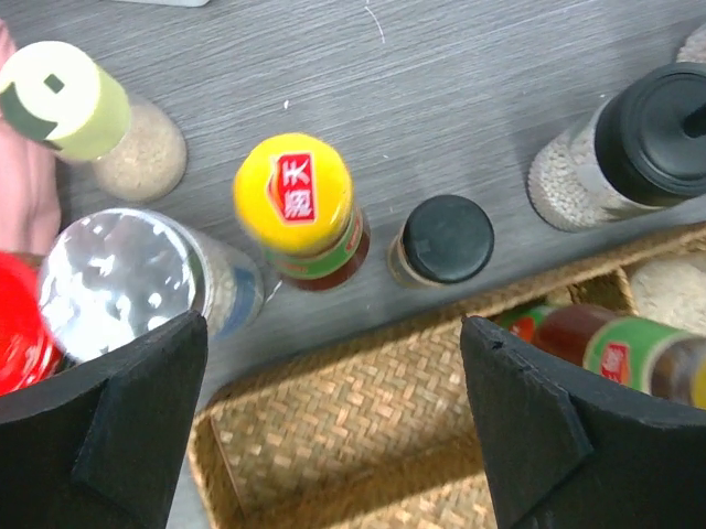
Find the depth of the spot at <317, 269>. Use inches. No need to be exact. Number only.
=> 7
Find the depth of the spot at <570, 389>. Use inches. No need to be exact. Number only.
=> 3
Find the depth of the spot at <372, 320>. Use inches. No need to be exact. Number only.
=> 12
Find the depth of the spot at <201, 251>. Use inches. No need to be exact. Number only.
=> 7
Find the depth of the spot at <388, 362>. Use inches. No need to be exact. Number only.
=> 12
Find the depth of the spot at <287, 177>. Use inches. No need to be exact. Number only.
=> 5
